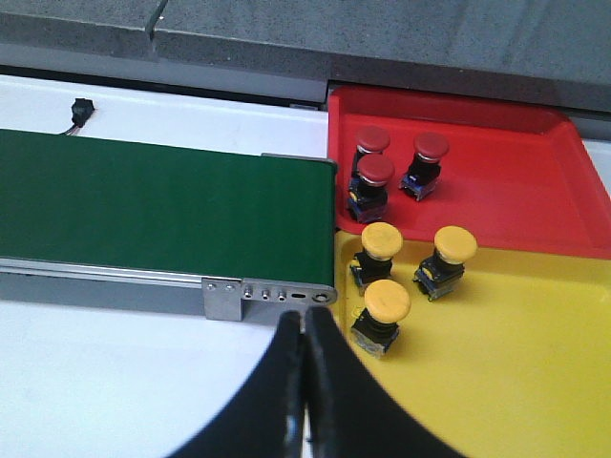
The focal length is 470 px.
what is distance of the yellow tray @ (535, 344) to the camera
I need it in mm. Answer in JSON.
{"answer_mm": 449}
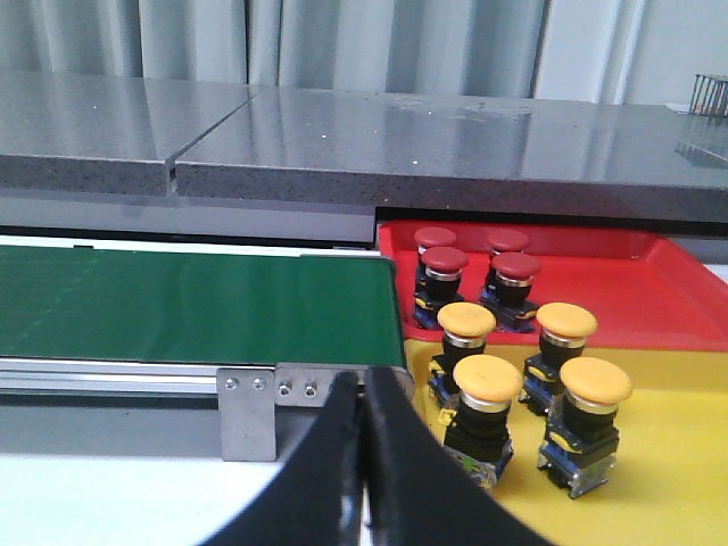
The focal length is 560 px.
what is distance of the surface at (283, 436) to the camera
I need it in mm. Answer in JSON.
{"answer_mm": 364}
